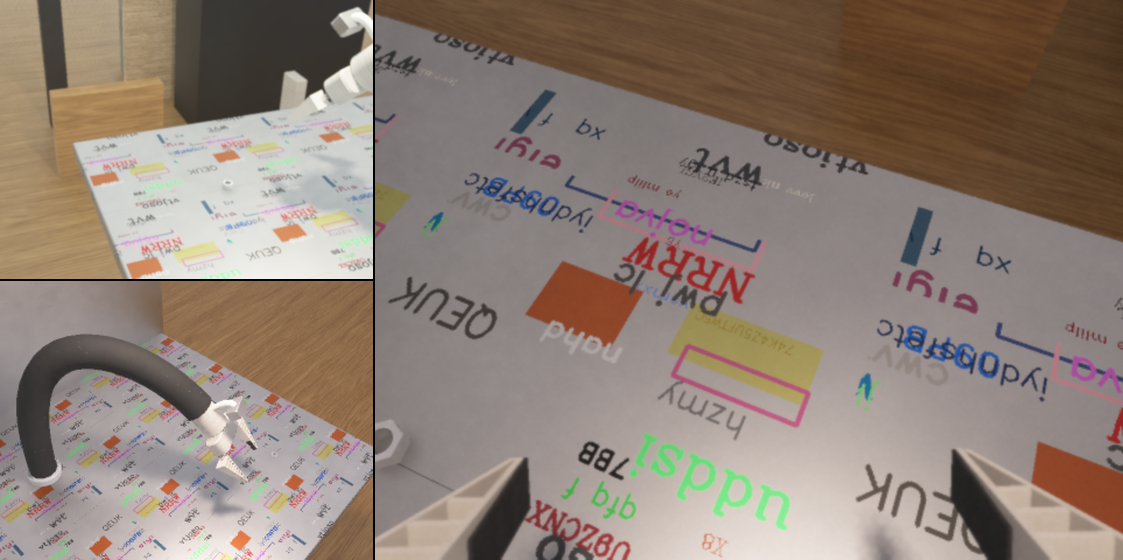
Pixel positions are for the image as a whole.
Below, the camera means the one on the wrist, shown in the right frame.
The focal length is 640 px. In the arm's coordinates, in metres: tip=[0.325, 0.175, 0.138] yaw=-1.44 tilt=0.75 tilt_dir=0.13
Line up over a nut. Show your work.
Nut: pixel (375, 436)
Where the gripper would land if lowered straight down: (743, 559)
Gap right in the image ~ -0.151 m
Gap up in the image ~ 0.048 m
Image right, in the arm's axes = (cos(yaw), sin(yaw)) = (cos(-1.44), sin(-1.44)) = (0.130, -0.991)
Image up, in the arm's axes = (-sin(yaw), cos(yaw)) = (0.991, 0.130)
Move = gap right * image right + gap up * image up = -0.151 * (0.130, -0.991) + 0.048 * (0.991, 0.130) = (0.028, 0.156) m
Target = tip + move = (0.325, 0.175) + (0.028, 0.156) = (0.353, 0.331) m
Distance to move = sqrt(0.028**2 + 0.156**2) = 0.158 m
Lined up before moving (within 0.02 m)? 0.158 >= 0.02, so no
